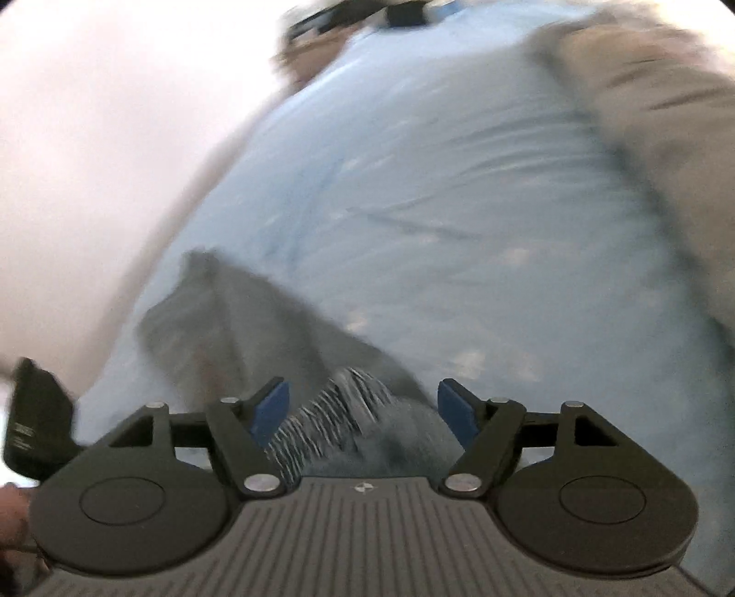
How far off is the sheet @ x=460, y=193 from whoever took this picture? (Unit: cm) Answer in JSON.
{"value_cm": 40.7}

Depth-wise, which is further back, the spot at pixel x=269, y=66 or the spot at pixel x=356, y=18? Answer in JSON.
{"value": "spot at pixel x=269, y=66"}

